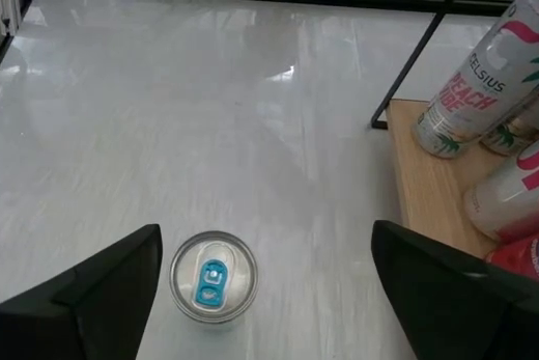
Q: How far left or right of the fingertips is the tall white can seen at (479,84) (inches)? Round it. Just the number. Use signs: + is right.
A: 7
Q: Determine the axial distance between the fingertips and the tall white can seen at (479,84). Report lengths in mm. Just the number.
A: 180
